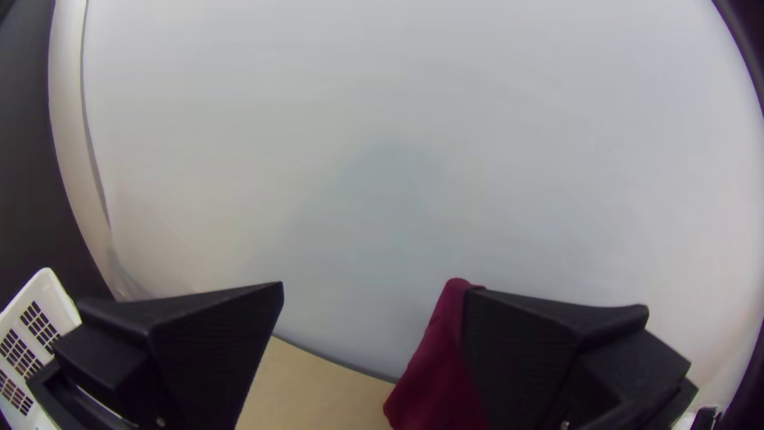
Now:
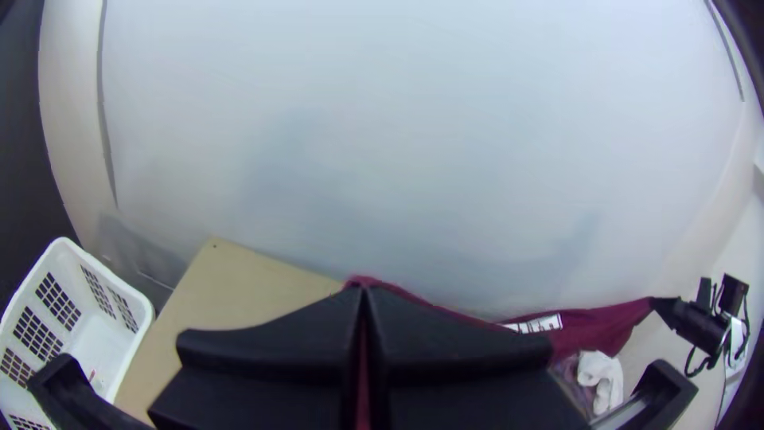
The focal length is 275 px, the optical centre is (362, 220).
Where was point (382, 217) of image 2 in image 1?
[424, 292]
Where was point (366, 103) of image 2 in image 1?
[371, 77]
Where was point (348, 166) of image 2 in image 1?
[356, 203]
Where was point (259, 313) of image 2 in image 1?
hidden
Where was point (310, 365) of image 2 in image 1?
on the gripper
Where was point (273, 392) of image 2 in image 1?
on the gripper
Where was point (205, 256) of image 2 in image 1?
hidden
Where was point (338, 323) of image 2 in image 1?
on the gripper
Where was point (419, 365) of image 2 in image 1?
on the gripper
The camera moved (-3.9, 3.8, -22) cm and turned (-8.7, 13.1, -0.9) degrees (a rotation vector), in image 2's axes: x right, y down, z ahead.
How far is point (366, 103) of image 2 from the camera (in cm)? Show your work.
Same point in image 1: (371, 77)
Lens distortion: too large to triangulate
Depth ≈ 39.2 cm
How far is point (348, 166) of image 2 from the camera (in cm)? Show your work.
Same point in image 1: (356, 203)
Lens distortion: small
Without the rotation = (356, 203) rotated by (8.7, -13.1, 0.9) degrees = (291, 158)
Disparity in x = 291 - 348 = -57 px
Pixels from centre = 291 - 362 = -71 px
Depth = (focal length × move right - pixels from centre × move ahead) / disparity = (275 × (-3.9) - (-71) × (-22)) / (-57) = (-1072.5 - 1562) / (-57) = -2634.5 / (-57) = 46.2 cm
